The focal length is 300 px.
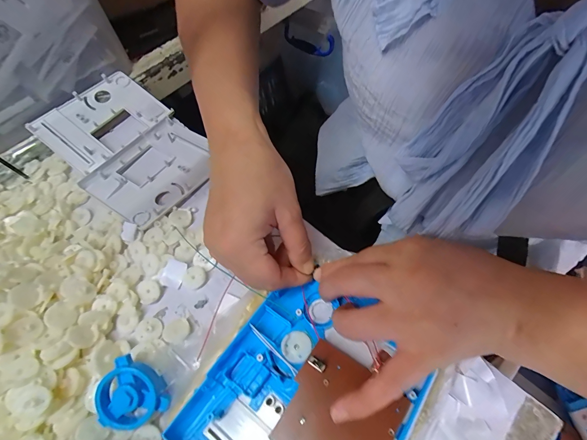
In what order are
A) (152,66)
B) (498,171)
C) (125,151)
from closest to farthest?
1. (498,171)
2. (125,151)
3. (152,66)

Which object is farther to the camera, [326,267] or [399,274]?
[326,267]

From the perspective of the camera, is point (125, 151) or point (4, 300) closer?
point (4, 300)

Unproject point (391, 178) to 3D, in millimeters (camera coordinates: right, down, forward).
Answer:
(85, -35, 256)

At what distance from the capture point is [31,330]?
266 mm

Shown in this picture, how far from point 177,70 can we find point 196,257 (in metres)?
0.352

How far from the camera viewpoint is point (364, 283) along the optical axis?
190 mm

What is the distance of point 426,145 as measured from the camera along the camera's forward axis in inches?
8.03

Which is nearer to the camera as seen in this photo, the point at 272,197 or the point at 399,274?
the point at 399,274

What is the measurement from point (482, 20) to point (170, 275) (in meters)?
0.313

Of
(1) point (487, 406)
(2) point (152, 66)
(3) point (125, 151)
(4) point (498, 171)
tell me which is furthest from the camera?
(2) point (152, 66)

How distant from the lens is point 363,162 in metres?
0.355

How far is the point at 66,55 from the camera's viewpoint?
422 mm

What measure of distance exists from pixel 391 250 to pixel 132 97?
1.426ft

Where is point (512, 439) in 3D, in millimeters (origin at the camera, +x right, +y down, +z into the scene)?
(163, 164, 212)

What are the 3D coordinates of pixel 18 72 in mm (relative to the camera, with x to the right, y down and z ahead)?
(-338, -182, 393)

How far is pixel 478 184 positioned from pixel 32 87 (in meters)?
0.529

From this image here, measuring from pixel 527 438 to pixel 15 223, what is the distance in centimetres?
53.5

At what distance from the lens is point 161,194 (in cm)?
36.5

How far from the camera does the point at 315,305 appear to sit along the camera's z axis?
0.831ft

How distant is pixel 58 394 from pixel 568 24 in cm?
40.5

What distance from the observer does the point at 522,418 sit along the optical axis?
0.217 meters

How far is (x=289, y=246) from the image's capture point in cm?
23.5
